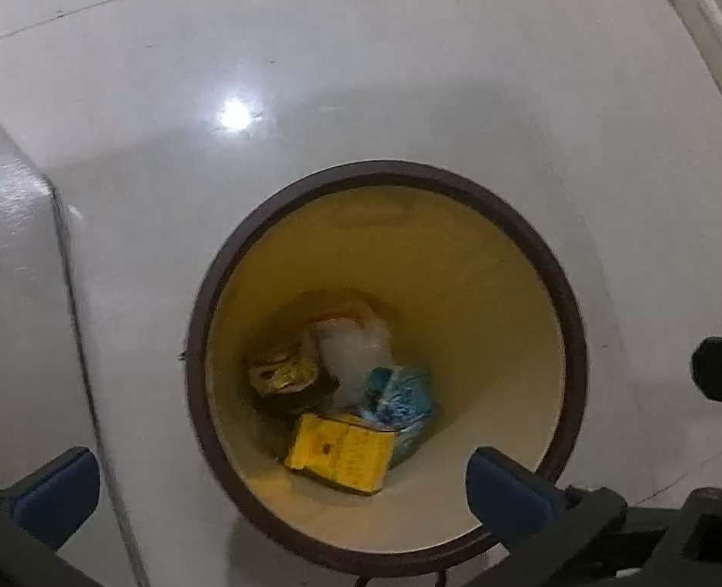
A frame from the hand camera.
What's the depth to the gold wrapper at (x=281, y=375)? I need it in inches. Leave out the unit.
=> 19.3
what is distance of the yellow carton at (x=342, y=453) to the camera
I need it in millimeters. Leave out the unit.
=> 487
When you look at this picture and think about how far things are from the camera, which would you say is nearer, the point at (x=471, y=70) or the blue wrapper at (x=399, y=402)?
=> blue wrapper at (x=399, y=402)
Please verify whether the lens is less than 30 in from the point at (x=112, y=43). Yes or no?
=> yes
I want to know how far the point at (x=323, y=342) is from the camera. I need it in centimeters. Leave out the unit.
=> 54.6
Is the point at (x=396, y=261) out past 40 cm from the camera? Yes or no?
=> yes
